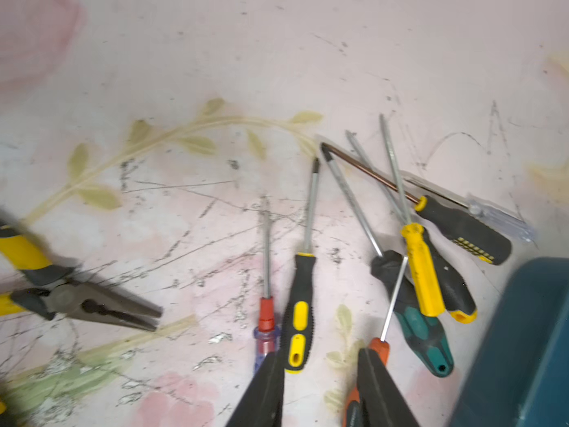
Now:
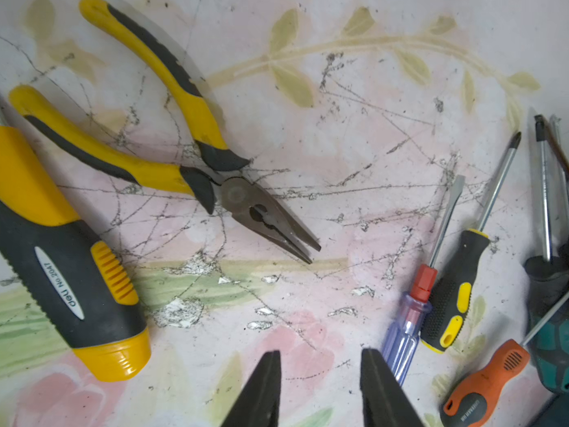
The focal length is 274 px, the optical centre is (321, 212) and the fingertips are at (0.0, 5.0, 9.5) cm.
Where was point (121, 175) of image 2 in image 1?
out of view
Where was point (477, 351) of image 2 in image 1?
[358, 357]
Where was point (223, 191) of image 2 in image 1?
[52, 299]
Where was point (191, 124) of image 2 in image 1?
[11, 259]
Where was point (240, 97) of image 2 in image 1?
[57, 221]
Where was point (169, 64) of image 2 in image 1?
out of view
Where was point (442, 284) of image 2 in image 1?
[286, 309]
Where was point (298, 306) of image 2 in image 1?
[161, 370]
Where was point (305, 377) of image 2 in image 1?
out of view
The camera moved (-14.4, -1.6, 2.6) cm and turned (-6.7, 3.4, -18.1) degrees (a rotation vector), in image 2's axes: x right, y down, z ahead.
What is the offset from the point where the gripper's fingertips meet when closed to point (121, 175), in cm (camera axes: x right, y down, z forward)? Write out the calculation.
Match in image 1: out of view, so can't triangulate
Estimated depth ≈ 13.6 cm
Right of the camera = (x - centre x) * depth / focal length = (121 - 321) * 13.6 / 274 = -9.9 cm
Down from the camera = (y - centre y) * depth / focal length = (175 - 212) * 13.6 / 274 = -1.8 cm
From the fingertips = (right, down, depth) - fingertips = (-9.9, -1.8, 13.6) - (0.0, 5.0, 9.5) = (-9.9, -6.8, 4.1) cm
Would the fingertips close on that exact spot? no
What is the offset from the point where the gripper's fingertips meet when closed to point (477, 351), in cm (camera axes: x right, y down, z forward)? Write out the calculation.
Match in image 1: (358, 357)
Lens distortion: small
Without the rotation = (358, 357) rotated by (6.7, -3.4, 18.1) degrees = (301, 320)
Parallax in x = 301 - 477 = -176 px
Pixels from centre = 301 - 321 = -20 px
Depth = (focal length * move right - pixels from centre * move ahead) / parallax = (274 * (-14.4) - (-20) * 2.6) / (-176) = (-3945.6 - (-52)) / (-176) = -3893.6 / (-176) = 22.1 cm
Right of the camera ≈ 12.5 cm
Down from the camera ≈ 10.6 cm
From the fingertips = (right, down, depth) - fingertips = (12.5, 10.6, 22.1) - (0.0, 5.0, 9.5) = (12.5, 5.6, 12.6) cm
Would the fingertips close on that exact spot? no
